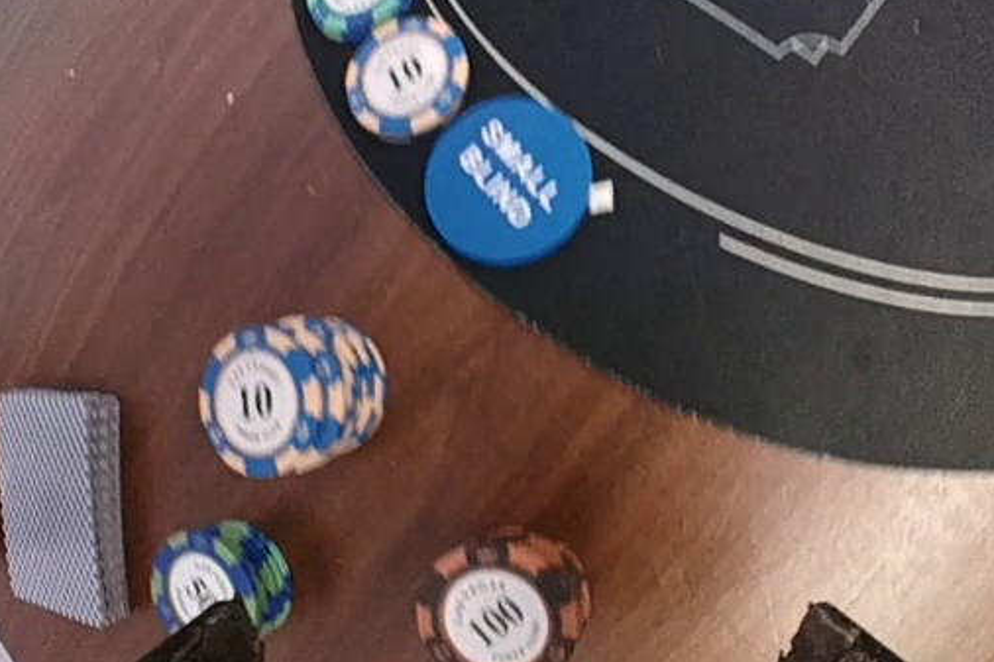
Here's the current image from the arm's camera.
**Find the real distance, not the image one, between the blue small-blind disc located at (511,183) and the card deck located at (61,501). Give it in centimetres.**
19.9 centimetres

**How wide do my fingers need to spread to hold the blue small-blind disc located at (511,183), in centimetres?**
4.8 centimetres

